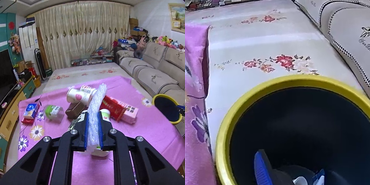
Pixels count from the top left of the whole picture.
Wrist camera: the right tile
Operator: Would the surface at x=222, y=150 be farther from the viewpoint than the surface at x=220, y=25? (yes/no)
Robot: no
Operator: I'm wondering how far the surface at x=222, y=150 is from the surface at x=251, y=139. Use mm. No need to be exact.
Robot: about 91 mm
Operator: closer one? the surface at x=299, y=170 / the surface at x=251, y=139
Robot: the surface at x=251, y=139
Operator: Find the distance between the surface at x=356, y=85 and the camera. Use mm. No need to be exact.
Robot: about 1046 mm
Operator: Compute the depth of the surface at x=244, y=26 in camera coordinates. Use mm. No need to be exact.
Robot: about 1624 mm
